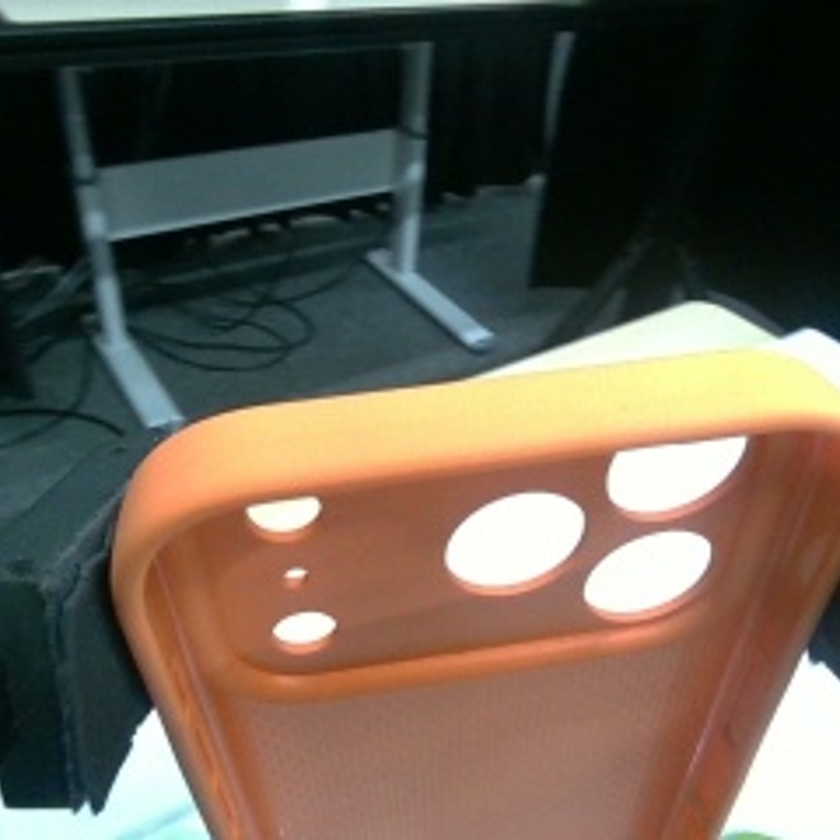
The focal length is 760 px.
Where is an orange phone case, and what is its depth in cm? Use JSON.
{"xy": [470, 635], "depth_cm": 8.7}
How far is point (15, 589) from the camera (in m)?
0.062
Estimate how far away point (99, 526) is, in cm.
7.2
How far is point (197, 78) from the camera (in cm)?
155.4
